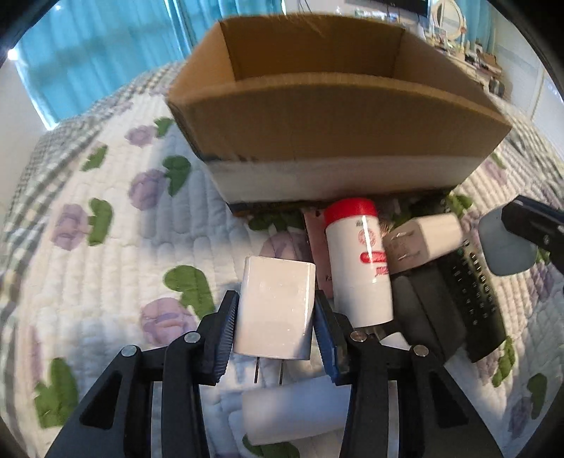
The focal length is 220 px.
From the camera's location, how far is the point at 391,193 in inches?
5.52

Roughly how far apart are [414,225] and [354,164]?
0.169ft

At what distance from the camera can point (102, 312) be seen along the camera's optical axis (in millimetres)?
102

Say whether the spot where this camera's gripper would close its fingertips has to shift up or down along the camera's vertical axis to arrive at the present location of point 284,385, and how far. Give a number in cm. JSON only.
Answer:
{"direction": "down", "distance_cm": 5.2}

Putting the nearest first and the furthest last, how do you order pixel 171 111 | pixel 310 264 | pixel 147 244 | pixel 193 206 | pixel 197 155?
1. pixel 171 111
2. pixel 197 155
3. pixel 310 264
4. pixel 147 244
5. pixel 193 206

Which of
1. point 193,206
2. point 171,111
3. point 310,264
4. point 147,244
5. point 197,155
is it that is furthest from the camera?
point 193,206

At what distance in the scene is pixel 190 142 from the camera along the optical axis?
8.7cm

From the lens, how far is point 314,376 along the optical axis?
0.113m

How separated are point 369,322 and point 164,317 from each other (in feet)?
0.419

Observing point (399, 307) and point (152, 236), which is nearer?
point (399, 307)

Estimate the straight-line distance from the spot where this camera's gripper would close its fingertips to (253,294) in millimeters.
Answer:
28

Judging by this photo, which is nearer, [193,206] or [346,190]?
[346,190]

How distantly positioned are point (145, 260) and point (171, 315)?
0.153 ft

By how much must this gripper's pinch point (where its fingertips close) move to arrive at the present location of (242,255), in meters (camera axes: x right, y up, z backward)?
(-0.022, 0.025, -0.025)

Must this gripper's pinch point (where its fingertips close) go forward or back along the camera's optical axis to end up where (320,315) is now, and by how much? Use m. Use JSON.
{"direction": "back", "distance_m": 0.034}

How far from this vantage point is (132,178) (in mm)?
169

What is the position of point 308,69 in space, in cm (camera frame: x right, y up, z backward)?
(4.2, 20.6, -19.7)

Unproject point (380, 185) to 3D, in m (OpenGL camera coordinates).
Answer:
(0.071, 0.037, -0.129)

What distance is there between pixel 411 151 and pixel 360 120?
1.68 inches

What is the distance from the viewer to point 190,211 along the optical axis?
16.6 cm

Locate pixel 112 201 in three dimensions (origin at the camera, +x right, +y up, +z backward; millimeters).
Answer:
(-142, 35, -151)

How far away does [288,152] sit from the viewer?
0.316 ft

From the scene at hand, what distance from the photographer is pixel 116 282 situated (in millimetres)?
122

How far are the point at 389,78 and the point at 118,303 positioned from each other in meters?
0.378

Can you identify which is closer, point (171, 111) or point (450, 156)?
point (171, 111)

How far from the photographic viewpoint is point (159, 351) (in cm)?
6.9

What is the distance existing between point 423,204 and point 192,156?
8.61 inches
